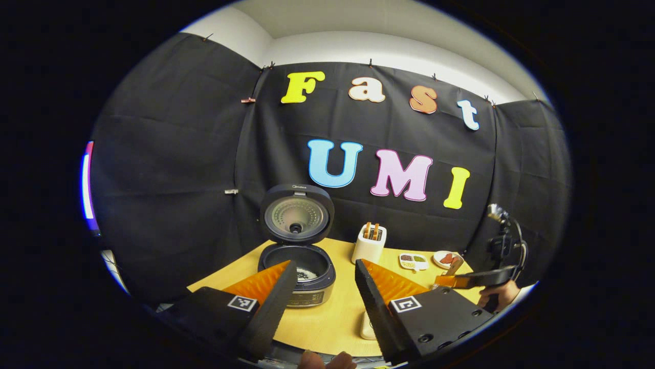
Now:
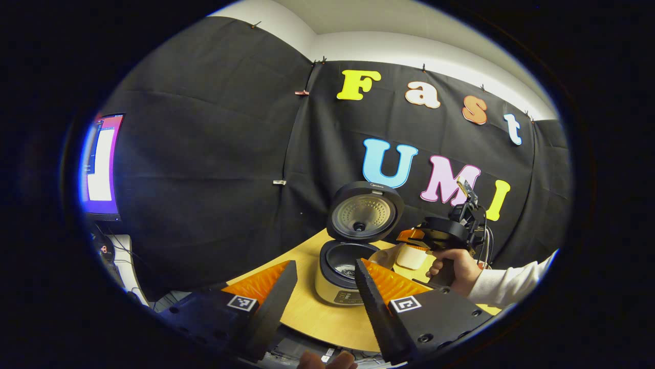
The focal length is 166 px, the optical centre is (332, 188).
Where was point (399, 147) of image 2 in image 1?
[343, 145]
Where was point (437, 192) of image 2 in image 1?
[387, 186]
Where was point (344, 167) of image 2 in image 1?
[290, 170]
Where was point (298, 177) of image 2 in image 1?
[249, 184]
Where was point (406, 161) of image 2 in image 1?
[351, 158]
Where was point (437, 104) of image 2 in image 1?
[382, 98]
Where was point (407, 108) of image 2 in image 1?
[350, 105]
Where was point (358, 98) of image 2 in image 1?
[301, 100]
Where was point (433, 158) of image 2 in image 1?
[379, 152]
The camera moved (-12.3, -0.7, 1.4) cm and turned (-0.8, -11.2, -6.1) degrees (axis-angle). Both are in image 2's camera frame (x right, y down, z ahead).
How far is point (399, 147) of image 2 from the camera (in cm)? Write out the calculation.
Same point in image 1: (343, 145)
Lens distortion: too large to triangulate
Depth ≈ 91.7 cm
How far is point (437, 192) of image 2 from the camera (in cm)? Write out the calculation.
Same point in image 1: (387, 186)
Lens distortion: too large to triangulate
Depth ≈ 85.6 cm
